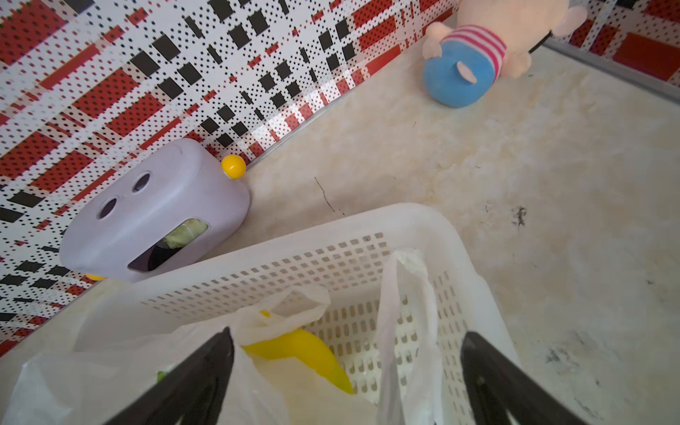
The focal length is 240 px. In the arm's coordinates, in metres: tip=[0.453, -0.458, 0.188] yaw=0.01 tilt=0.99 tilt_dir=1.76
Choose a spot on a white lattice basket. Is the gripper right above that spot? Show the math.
White lattice basket: pixel (336, 254)
Going straight down, the gripper lands at: (388, 346)
Offset right in the image ~ -0.030 m
Offset up in the image ~ 0.067 m
Image right, in the arm's axes = (cos(yaw), sin(yaw)) = (cos(0.01), sin(0.01)) = (1.000, 0.010)
Image up, in the arm's axes = (-sin(yaw), cos(yaw)) = (-0.010, 1.000)
Move = offset right * image right + offset up * image up = -0.030 * (1.000, 0.010) + 0.067 * (-0.010, 1.000) = (-0.031, 0.067) m
Goal = tip + move = (0.453, -0.458) + (-0.031, 0.067) = (0.422, -0.391) m
Length of the move = sqrt((-0.031)**2 + 0.067**2) = 0.074 m
Lined up (within 0.02 m)? 0.074 >= 0.02, so no
